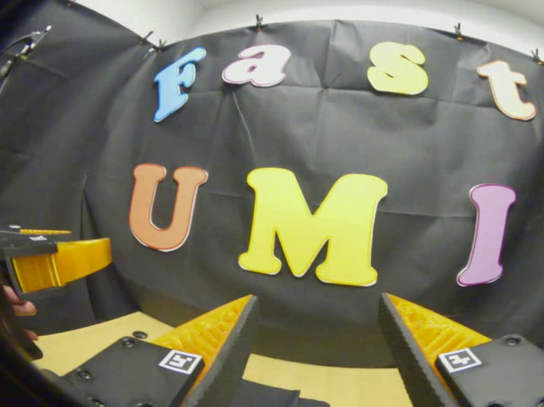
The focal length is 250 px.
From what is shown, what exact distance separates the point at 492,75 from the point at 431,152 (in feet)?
1.69

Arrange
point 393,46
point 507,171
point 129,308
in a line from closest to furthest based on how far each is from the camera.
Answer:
point 507,171, point 393,46, point 129,308

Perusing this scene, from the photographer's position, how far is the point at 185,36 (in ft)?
2.65

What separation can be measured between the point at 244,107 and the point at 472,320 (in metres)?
0.96

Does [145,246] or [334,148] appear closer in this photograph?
[334,148]

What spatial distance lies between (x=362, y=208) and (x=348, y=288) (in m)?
0.22

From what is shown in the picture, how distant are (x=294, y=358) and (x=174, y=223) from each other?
0.56 m

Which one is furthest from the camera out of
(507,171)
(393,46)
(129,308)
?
(129,308)

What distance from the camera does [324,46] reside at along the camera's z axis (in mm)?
635

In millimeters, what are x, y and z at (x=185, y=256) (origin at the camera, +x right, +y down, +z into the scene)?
(-249, 168, 649)

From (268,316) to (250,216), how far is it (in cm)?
29.5

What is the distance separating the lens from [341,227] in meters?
0.54

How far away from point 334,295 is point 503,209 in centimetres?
53.4

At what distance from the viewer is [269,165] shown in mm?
603

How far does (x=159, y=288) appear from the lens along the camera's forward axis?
26.21 inches

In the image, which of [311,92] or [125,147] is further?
[125,147]

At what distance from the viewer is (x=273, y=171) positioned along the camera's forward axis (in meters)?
0.59

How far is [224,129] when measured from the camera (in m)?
0.66

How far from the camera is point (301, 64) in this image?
25.37 inches

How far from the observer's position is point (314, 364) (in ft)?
1.88

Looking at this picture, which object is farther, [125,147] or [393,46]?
[125,147]

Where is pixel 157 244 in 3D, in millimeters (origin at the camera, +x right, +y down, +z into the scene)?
(-348, 138, 675)

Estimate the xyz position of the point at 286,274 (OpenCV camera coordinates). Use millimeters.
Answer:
(30, 193, 563)
